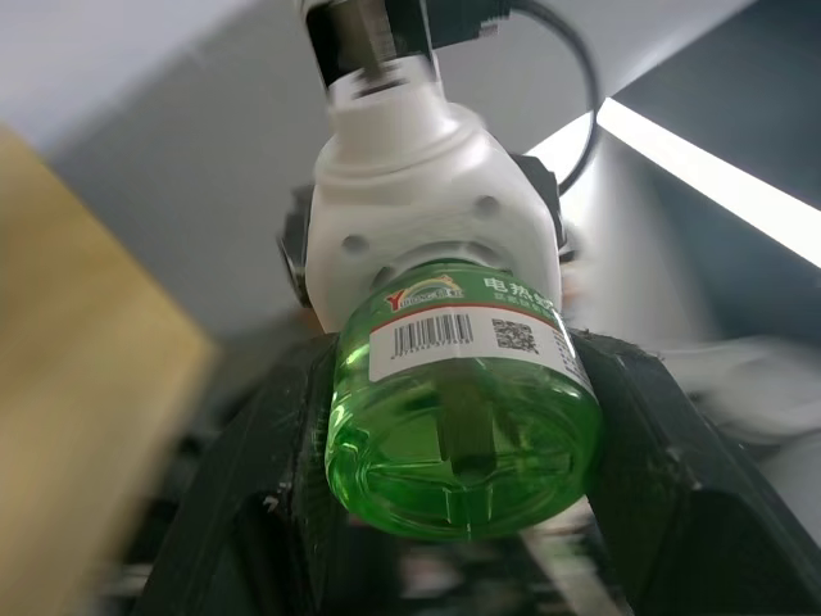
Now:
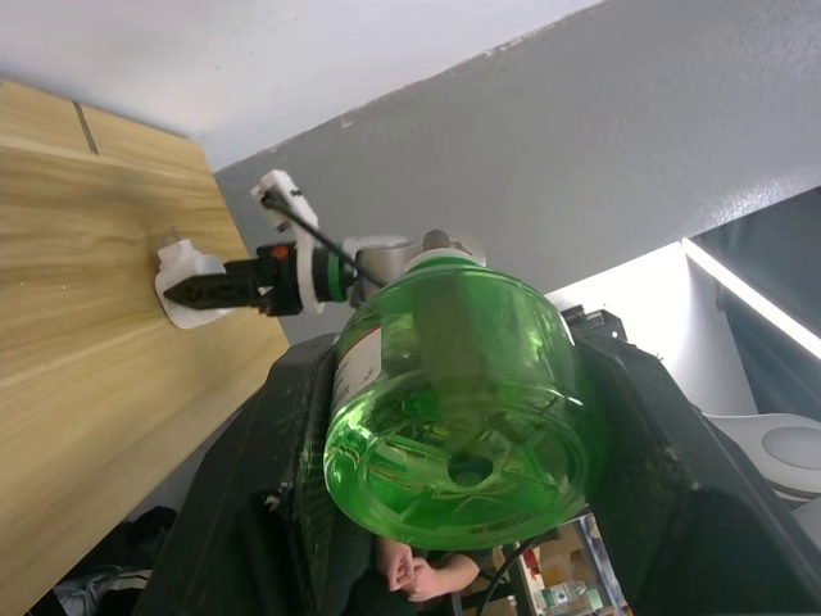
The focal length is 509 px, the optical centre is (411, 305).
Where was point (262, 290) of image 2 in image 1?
moved
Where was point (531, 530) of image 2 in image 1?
on the gripper
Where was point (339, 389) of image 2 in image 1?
on the gripper
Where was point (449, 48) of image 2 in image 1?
out of view
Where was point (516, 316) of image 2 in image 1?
moved
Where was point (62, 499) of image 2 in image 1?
out of view
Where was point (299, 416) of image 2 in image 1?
on the gripper
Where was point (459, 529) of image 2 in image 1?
on the gripper
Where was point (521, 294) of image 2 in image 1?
moved
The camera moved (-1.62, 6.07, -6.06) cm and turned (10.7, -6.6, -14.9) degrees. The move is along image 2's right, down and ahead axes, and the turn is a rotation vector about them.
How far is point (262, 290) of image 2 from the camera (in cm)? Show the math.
In image 1: it moved, so can't triangulate
Depth ≈ 38.5 cm
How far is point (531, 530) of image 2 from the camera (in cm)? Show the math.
In image 1: it moves with the camera, so can't triangulate
Depth ≈ 8.3 cm
